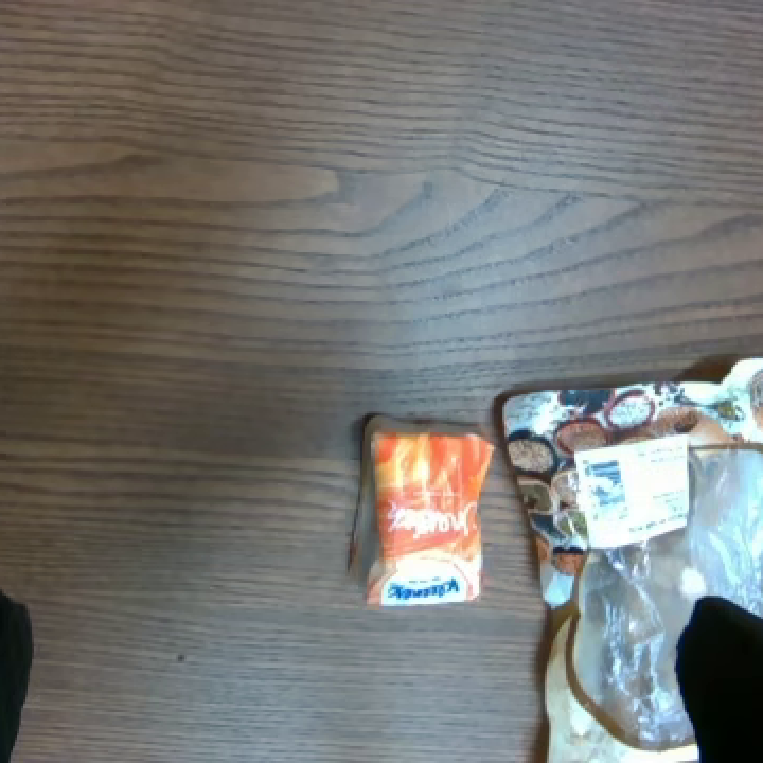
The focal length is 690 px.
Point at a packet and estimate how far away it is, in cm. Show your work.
Position in the image: (427, 458)
Edge pixels: (357, 509), (477, 519)
Span in pixels = √((477 - 357)² + (519 - 509)²) = 120 px
Actual span ≈ 5.2 cm
Depth = focal length × actual span / span in pixels = 690 × 5.2 / 120 = 29.9 cm
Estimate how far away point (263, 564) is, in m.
0.309
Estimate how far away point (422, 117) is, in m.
0.287
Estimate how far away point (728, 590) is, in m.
0.293
